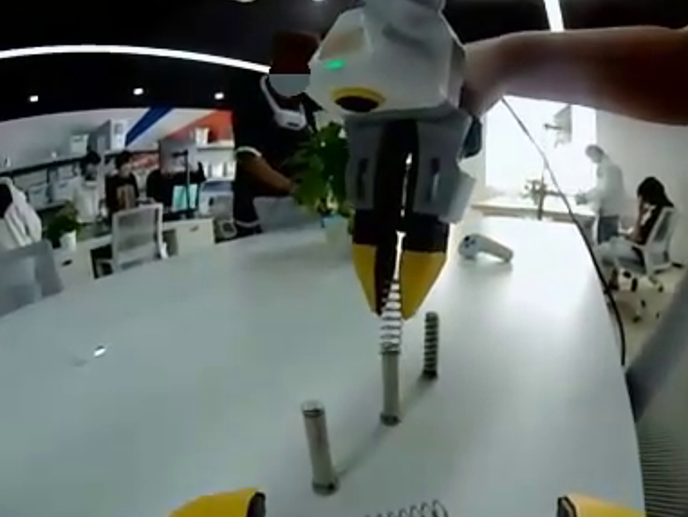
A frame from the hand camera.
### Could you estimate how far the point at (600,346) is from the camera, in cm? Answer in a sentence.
From where the picture was taken, the point at (600,346) is about 35.0 centimeters away.

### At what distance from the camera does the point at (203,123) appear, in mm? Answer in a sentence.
From the viewpoint of this photo, the point at (203,123) is 4900 millimeters away.

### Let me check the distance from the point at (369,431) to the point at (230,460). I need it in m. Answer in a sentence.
Going straight from the point at (369,431) to the point at (230,460) covers 0.103 meters.

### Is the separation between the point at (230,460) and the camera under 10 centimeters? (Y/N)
N

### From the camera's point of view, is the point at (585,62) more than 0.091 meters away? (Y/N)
Y

